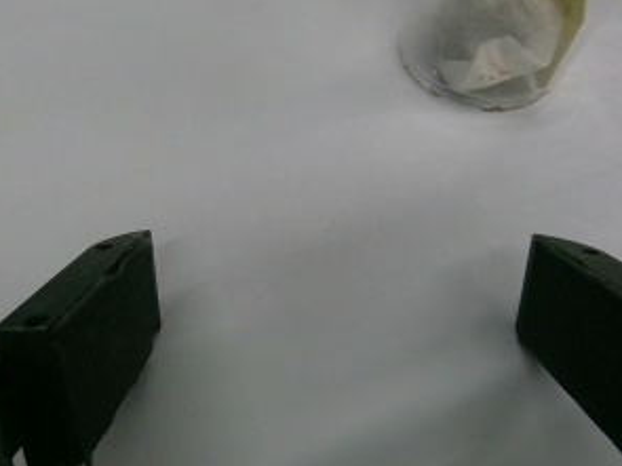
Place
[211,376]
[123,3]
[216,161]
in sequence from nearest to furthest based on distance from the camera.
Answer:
1. [211,376]
2. [216,161]
3. [123,3]

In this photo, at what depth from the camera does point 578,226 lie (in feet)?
0.389

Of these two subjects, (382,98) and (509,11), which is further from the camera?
(382,98)

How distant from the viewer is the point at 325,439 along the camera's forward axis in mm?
97

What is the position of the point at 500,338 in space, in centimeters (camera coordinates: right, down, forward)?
(4.4, 2.4, 10.7)

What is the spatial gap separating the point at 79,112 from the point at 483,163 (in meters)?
0.117

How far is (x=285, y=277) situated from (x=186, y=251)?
26mm

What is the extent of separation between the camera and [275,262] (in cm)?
11.3

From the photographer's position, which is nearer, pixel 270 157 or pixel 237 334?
pixel 237 334

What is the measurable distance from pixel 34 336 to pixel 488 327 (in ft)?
0.299

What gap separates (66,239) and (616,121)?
156mm

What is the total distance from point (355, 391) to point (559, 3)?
10.4 cm

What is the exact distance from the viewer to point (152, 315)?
0.330 feet

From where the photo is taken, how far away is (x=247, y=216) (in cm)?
11.9

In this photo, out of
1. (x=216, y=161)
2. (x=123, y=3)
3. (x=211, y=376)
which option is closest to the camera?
(x=211, y=376)

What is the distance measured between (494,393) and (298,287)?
4.9 cm

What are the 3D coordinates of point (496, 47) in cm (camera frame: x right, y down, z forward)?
(4.9, -5.0, 12.3)

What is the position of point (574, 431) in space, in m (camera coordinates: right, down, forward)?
(0.050, 0.037, 0.088)

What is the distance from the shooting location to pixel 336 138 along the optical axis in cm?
13.0

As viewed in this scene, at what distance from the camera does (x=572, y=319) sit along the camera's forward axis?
0.079 metres

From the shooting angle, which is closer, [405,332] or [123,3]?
[405,332]

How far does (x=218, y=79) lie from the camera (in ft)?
0.454

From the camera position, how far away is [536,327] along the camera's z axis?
0.089 m
